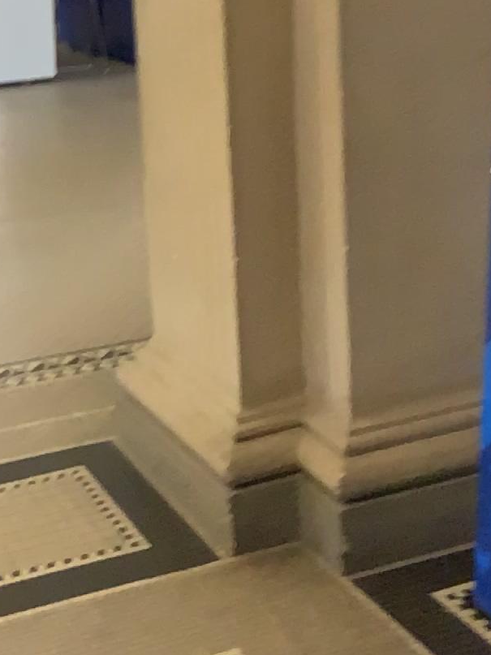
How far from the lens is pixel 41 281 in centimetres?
488

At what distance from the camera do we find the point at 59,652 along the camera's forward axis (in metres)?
2.61

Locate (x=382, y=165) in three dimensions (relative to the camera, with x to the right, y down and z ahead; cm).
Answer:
(30, -35, 281)

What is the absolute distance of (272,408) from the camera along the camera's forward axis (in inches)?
118

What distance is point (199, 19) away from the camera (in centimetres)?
285

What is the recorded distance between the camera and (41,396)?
12.8ft

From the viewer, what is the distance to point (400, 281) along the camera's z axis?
2.91 metres

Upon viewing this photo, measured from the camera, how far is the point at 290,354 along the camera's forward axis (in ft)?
9.77

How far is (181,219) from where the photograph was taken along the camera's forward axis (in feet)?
10.1

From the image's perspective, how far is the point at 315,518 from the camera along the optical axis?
9.61ft

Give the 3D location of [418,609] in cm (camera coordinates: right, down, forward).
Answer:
(35, 56, 276)
